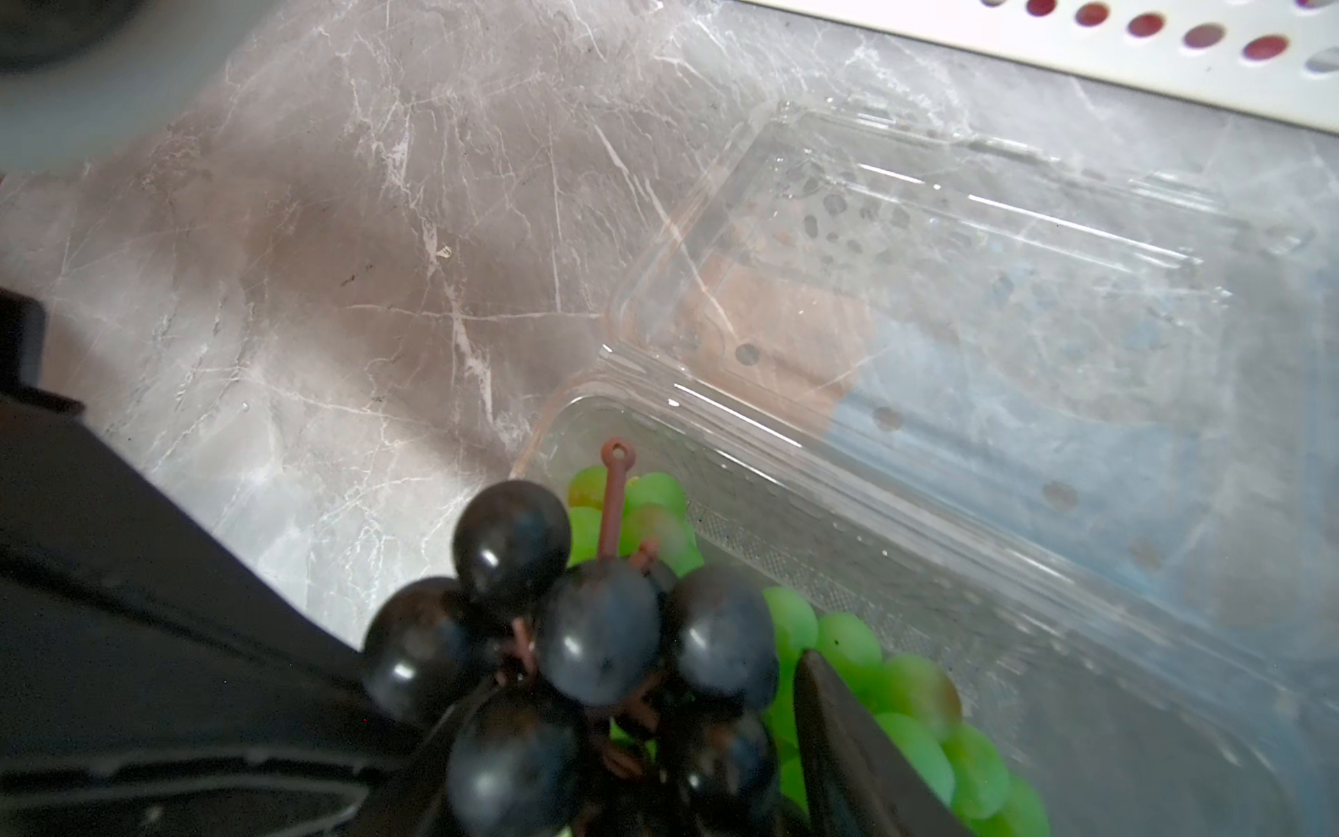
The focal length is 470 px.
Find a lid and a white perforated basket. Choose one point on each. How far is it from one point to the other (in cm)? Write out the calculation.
Lid: pixel (1034, 335), depth: about 15.9 cm
White perforated basket: pixel (1201, 39), depth: about 14.4 cm
Gap in the image plane: about 9.1 cm
Depth gap = 15.9 - 14.4 = 1.5 cm
Total distance = sqrt(gap in the image plane^2 + depth gap^2) = sqrt(9.1^2 + 1.5^2) = 9.2 cm
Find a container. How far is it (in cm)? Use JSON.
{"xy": [969, 373], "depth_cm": 16.1}
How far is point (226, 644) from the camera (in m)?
0.065
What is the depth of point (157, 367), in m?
0.262
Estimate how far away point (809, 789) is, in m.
0.084
